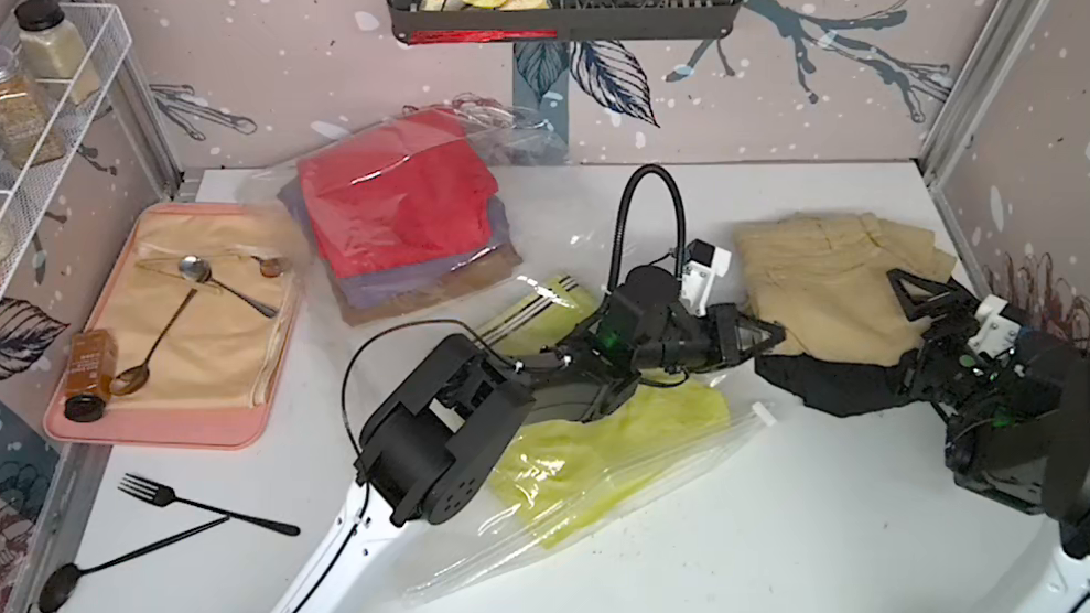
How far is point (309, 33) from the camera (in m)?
1.103
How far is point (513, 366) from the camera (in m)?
0.678
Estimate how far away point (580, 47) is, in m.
1.142
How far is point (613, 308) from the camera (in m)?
0.820
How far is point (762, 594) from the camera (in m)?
0.837
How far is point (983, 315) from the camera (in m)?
0.891
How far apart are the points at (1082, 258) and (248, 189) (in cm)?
111.2
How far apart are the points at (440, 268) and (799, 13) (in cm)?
60.8
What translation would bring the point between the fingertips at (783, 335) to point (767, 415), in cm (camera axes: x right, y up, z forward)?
-2.1, -8.9, -0.9
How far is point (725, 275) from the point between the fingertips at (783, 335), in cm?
9.5
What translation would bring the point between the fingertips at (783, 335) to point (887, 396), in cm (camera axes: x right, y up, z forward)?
12.8, -7.3, 1.5
